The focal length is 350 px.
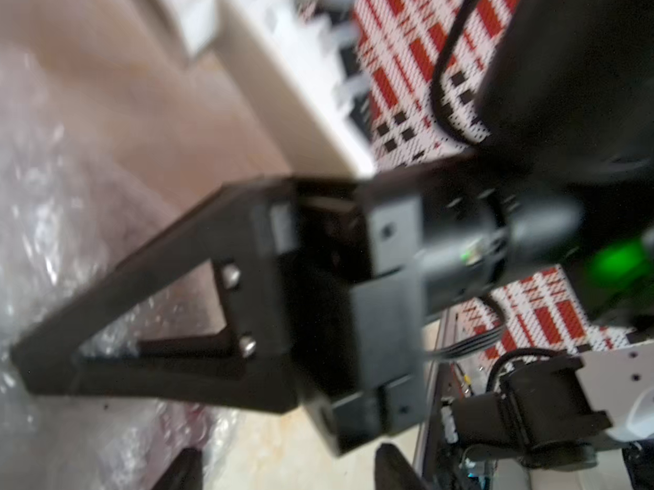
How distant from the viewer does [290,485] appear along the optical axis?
0.627 feet

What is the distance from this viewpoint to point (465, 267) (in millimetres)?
126

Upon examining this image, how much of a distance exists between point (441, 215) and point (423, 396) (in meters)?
0.055

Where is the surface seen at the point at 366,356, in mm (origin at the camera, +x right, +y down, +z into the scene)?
(9, 26, 89)

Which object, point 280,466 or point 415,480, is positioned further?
point 280,466

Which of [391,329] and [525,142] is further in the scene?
[525,142]

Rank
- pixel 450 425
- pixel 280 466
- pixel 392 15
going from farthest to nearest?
pixel 392 15, pixel 450 425, pixel 280 466

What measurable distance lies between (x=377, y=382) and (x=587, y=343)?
594 millimetres

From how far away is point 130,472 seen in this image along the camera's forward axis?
0.123 meters

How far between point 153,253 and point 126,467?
8.7 cm

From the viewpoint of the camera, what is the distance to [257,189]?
9.8cm

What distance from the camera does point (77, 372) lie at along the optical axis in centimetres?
9.6

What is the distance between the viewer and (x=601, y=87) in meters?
0.103

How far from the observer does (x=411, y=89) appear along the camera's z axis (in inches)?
24.62

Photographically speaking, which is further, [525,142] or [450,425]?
[450,425]

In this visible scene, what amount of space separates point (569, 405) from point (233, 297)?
0.348 m

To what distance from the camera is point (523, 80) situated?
11.6 centimetres

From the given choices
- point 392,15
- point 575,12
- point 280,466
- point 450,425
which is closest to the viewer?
point 575,12

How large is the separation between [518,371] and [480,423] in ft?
0.197

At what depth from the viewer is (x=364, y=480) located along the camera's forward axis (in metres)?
0.250

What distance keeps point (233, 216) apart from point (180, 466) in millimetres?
60

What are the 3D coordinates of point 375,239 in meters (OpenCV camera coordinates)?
(0.011, -0.001, 0.084)

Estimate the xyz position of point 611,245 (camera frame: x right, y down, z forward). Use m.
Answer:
(0.104, 0.001, 0.146)
